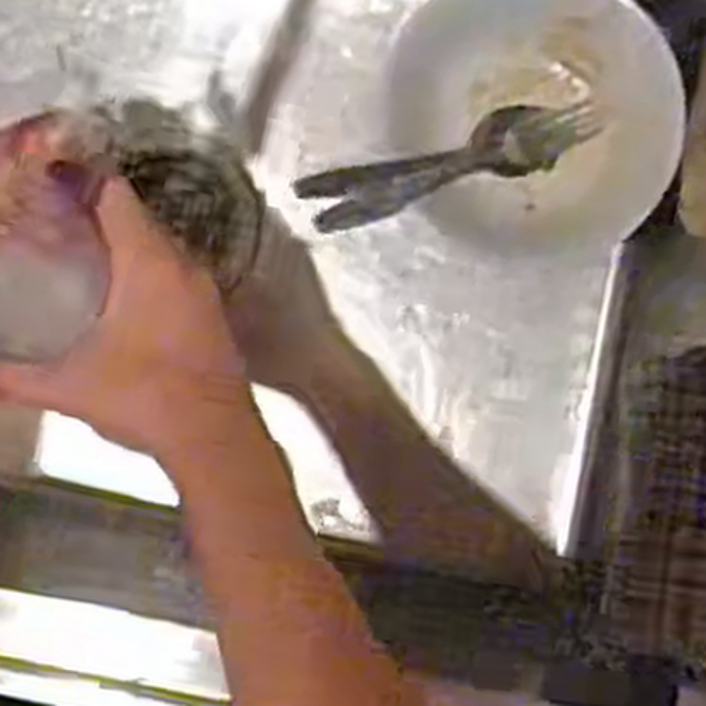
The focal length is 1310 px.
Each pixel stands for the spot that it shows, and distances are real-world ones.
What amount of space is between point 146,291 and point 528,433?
0.930ft

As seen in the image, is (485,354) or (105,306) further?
(485,354)

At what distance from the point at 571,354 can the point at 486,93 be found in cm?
15.2

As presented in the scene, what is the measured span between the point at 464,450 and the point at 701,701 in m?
0.247

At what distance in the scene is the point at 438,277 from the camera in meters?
0.743

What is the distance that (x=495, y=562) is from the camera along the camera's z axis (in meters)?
0.802

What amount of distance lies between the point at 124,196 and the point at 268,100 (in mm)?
234

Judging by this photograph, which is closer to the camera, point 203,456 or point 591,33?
point 203,456

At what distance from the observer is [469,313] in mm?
743

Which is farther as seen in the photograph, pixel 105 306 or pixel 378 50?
pixel 378 50

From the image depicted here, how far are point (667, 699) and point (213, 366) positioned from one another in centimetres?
22.6

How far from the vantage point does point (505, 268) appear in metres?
0.738

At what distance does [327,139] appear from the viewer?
740mm

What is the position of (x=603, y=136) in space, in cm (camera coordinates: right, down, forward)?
(13.7, -11.8, 71.3)

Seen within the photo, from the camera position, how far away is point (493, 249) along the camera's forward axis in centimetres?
73.8

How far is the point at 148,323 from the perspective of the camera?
20.94 inches

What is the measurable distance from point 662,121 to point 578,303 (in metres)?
0.109

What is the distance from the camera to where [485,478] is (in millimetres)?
745

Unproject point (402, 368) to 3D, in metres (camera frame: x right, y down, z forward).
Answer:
(0.028, 0.009, 0.749)

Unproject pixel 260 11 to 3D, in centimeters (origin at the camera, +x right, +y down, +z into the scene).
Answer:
(-5.3, -19.5, 74.1)

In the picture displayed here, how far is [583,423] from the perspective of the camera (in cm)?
72.6
